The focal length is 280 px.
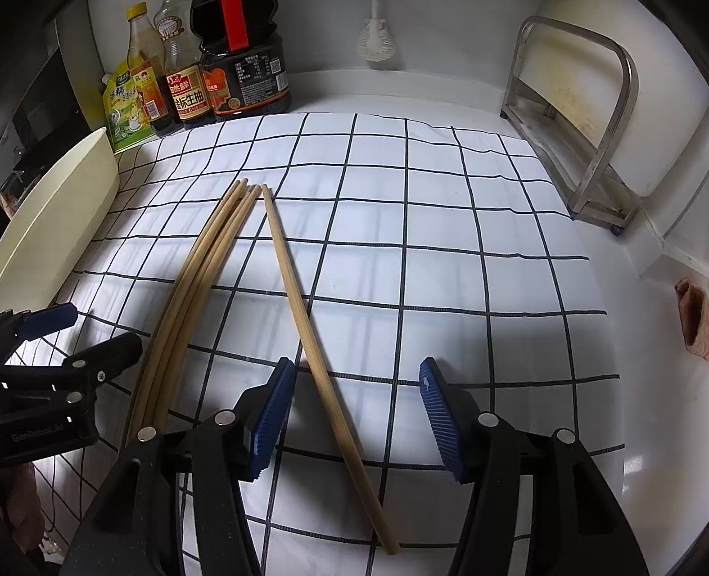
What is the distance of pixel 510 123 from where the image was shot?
28.0 centimetres

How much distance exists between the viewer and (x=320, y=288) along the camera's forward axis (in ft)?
0.487

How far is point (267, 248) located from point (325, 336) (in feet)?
0.229

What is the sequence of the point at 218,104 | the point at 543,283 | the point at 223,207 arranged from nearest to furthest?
the point at 543,283 < the point at 223,207 < the point at 218,104

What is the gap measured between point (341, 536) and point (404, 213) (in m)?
0.183

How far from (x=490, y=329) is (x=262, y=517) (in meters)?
0.143

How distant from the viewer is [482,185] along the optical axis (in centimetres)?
18.1

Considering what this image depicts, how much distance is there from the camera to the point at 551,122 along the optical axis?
0.841 feet

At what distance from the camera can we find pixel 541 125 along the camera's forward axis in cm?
24.3

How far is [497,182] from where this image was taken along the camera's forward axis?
0.181 meters

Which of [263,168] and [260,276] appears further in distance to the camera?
[263,168]

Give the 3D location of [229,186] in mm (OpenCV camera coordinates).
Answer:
(-104, -86, 204)

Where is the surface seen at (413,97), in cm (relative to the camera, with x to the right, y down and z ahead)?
(7.8, -25.7, 30.3)

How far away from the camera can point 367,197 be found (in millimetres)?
183

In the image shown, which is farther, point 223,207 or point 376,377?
point 223,207

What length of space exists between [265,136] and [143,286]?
0.559 feet

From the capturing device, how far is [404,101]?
29.5cm

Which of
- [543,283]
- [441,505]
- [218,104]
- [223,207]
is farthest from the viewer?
[218,104]

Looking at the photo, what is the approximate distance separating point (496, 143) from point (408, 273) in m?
0.174

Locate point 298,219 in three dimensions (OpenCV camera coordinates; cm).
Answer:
(-3.7, -4.6, 17.7)

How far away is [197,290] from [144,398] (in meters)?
0.071

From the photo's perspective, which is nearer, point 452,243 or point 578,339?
point 578,339

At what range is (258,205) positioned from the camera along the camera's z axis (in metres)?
0.188
